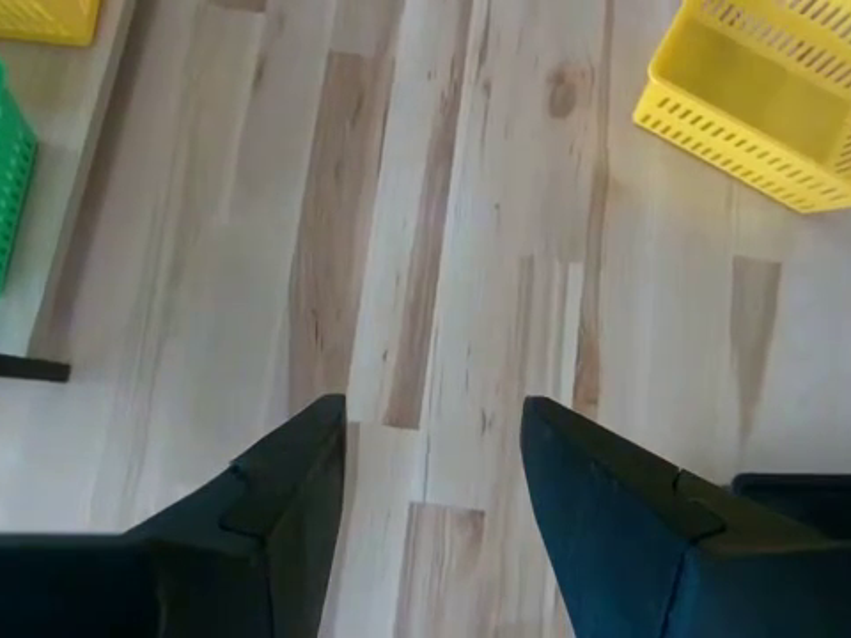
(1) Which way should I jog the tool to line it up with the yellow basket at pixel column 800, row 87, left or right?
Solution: Right
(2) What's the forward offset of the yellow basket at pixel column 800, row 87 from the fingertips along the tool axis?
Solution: About 0.308 m
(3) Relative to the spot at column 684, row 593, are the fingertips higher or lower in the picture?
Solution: Higher
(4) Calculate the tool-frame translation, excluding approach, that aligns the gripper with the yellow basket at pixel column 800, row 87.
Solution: Right by 0.257 m; up by 0.074 m
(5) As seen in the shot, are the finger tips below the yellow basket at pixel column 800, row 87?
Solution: Yes
